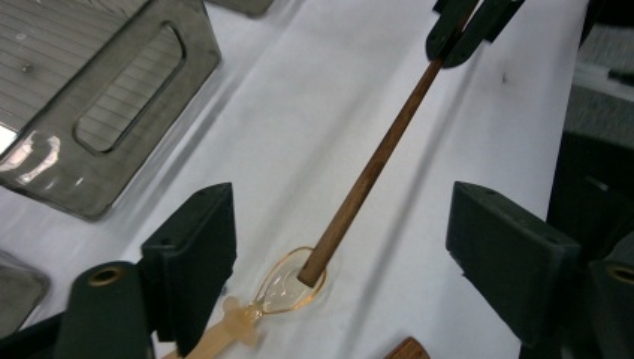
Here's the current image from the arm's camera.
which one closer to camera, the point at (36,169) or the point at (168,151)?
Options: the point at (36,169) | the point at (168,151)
the point at (36,169)
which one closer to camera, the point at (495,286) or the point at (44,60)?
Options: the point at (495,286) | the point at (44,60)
the point at (495,286)
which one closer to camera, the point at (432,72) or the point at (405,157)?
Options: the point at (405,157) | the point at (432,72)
the point at (432,72)
